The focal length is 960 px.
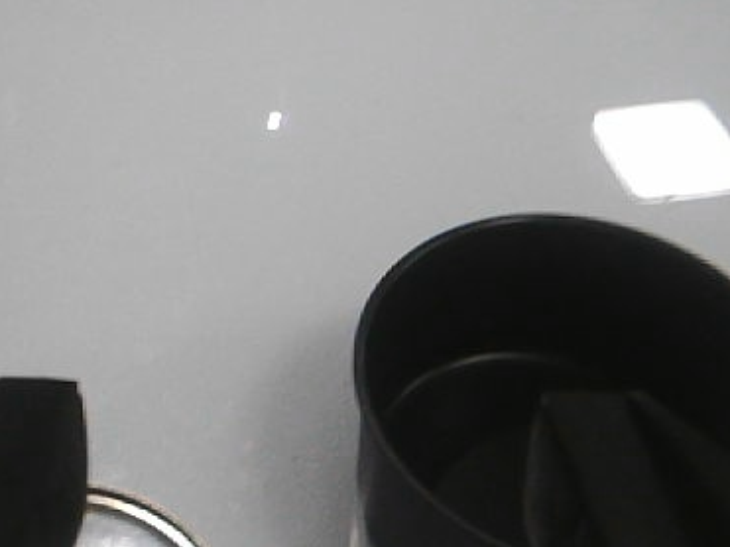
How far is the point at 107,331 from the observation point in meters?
0.479

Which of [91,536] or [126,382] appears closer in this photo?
[91,536]

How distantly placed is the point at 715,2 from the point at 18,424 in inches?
28.84

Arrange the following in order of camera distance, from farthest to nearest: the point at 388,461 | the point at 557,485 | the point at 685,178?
1. the point at 685,178
2. the point at 388,461
3. the point at 557,485

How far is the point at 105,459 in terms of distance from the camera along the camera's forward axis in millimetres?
428

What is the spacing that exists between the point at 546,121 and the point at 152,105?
0.833 ft

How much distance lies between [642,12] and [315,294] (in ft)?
1.232

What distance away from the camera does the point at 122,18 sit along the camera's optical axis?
68.2 cm

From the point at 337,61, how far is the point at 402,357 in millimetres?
290

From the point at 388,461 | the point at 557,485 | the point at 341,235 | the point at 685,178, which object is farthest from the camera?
the point at 685,178

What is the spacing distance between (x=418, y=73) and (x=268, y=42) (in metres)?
0.109

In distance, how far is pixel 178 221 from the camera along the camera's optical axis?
21.20 inches

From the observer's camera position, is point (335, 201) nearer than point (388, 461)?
No

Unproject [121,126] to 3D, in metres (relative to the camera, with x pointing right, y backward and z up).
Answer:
(-0.154, -0.596, 0.092)

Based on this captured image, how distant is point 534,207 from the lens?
22.17 inches

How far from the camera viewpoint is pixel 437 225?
547mm

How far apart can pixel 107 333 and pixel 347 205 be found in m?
0.158

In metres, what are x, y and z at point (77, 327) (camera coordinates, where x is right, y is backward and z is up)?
(-0.144, -0.480, -0.027)

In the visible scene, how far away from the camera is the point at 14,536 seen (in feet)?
0.278

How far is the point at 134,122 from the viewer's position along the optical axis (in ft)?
1.970

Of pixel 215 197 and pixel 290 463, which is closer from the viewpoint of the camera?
pixel 290 463

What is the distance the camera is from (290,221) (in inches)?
21.38

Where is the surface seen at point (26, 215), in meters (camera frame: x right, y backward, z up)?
(-0.191, -0.535, 0.033)
